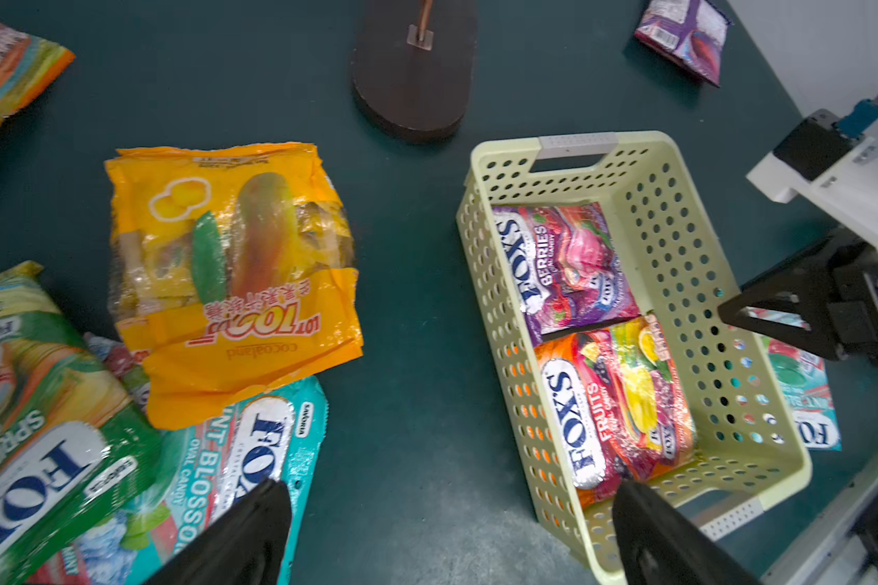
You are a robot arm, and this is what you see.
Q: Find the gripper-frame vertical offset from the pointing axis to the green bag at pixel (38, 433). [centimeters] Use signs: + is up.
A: -6
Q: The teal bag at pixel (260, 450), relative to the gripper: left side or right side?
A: left
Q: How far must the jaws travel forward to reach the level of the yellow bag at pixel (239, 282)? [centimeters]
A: 15
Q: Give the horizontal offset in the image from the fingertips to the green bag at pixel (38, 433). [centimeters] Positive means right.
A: -23
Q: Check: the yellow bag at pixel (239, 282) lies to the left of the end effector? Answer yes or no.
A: yes
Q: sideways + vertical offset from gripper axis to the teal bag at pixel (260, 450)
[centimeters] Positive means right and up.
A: [-13, -10]
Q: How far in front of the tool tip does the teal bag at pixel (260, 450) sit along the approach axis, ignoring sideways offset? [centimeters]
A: 10
